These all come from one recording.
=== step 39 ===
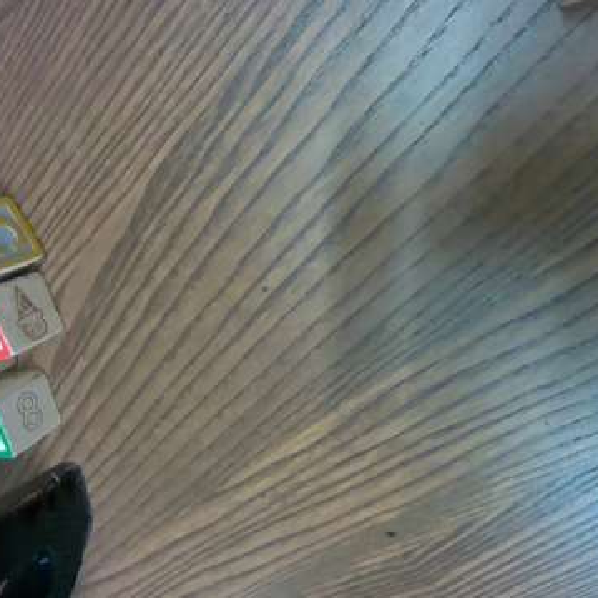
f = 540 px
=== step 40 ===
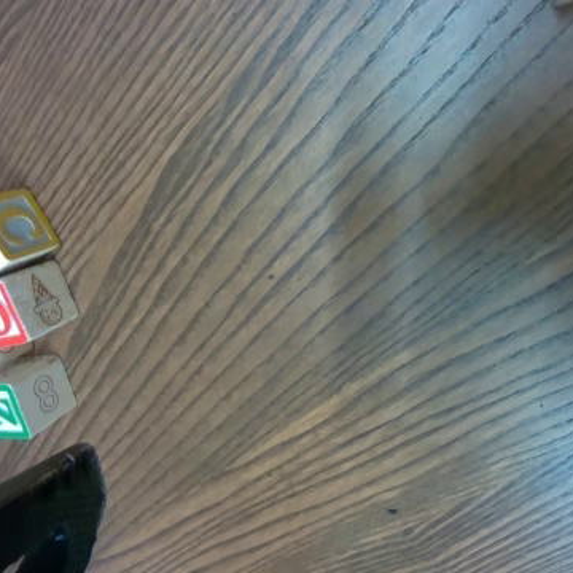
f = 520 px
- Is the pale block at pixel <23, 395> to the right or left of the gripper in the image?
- Left.
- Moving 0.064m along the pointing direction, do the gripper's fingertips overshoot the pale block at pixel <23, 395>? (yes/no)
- No.
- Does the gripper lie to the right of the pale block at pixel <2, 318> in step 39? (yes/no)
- Yes.
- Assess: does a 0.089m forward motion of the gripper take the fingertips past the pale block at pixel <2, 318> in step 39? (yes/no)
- No.
